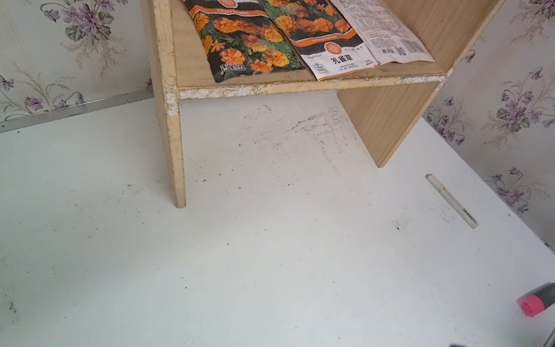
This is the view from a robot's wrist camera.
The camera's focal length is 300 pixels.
Give the depth of point column 377, row 165 relative to the camera.
(1) 17.4 centimetres
(2) 32.5 centimetres
(3) 60.8 centimetres
-> 3
Depth of point column 444, row 114 from the viewer?
(1) 16.8 centimetres
(2) 77.6 centimetres
(3) 36.1 centimetres
(4) 7.8 centimetres
-> 2
Length of the straight line joining point column 272, row 38 and point column 444, row 114?
(1) 59.5 centimetres
(2) 40.1 centimetres
(3) 27.0 centimetres
-> 1
Distance from point column 533, row 143 to point column 208, row 193?
(1) 126.3 centimetres
(2) 68.8 centimetres
(3) 231.9 centimetres
-> 2
Estimate the camera's range to point column 304, row 208.
(1) 51.7 centimetres
(2) 33.8 centimetres
-> 1
I'd like the distance from the camera to point column 272, row 38.
(1) 37.9 centimetres
(2) 67.8 centimetres
-> 1
distance from camera to point column 208, row 193?
(1) 49.8 centimetres
(2) 12.6 centimetres
(3) 25.1 centimetres
(4) 6.4 centimetres
-> 1
Point column 533, row 143 is how far from the camera?
(1) 63.0 centimetres
(2) 42.0 centimetres
-> 1
